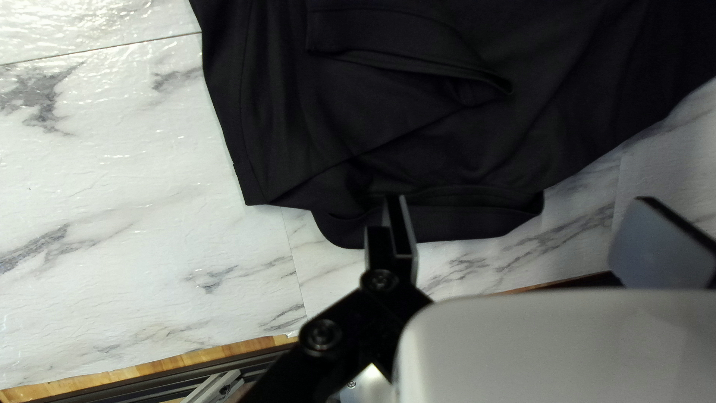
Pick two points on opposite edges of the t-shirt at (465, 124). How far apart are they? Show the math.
Actual span ≈ 35.1 cm
Edges: (220, 124), (651, 124)
Span in pixels = 651 − 220 = 431 px
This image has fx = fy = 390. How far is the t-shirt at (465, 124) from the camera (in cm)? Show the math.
Distance = focal length × actual span / span in pixels = 390 × 35.1 / 431 = 31.8 cm
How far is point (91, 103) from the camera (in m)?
0.282
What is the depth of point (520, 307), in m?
0.077
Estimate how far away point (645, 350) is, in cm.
6.7
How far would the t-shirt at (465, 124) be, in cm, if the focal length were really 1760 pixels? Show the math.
Distance = focal length × actual span / span in pixels = 1760 × 35.1 / 431 = 143.3 cm
